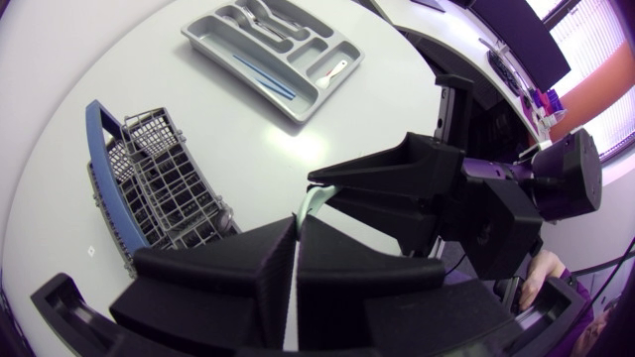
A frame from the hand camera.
(1) Which of these two is further from the camera: the spot at (403,156), the spot at (158,153)?
(1) the spot at (403,156)
(2) the spot at (158,153)
Solution: 2
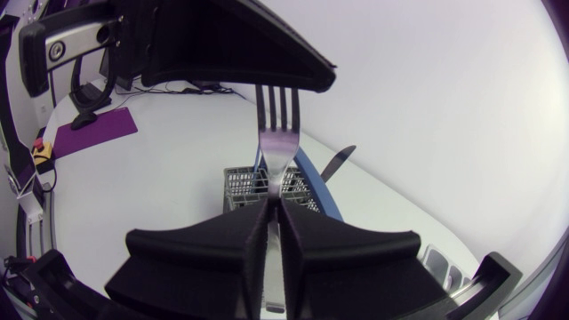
(2) Which of these two is further from the camera: the spot at (361,31), the silver fork at (279,148)?
(1) the silver fork at (279,148)
(2) the spot at (361,31)
Solution: 2
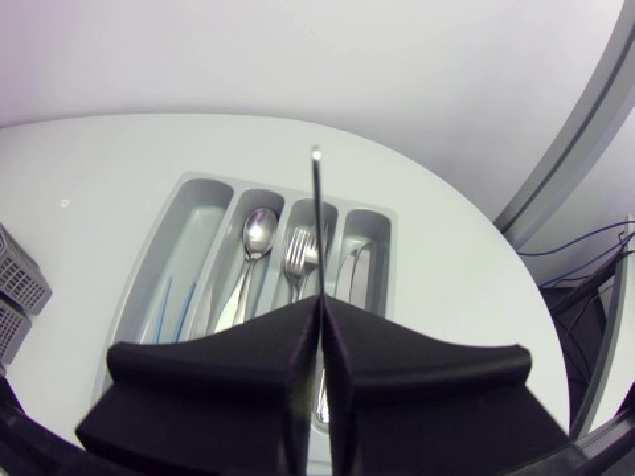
(3) Which of these two is further from the camera: the spot at (173,79), the spoon at (255,238)?
(1) the spoon at (255,238)
(2) the spot at (173,79)
Solution: 2
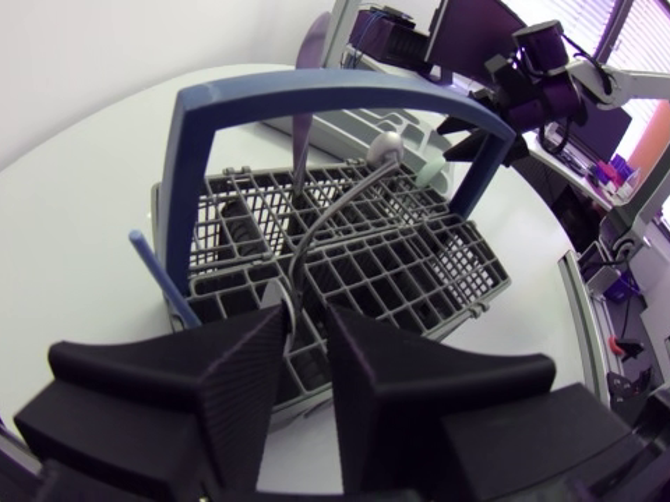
(4) Which of these two is further from the camera: the spot at (316,156), the spot at (325,186)?
(1) the spot at (316,156)
(2) the spot at (325,186)
Solution: 1
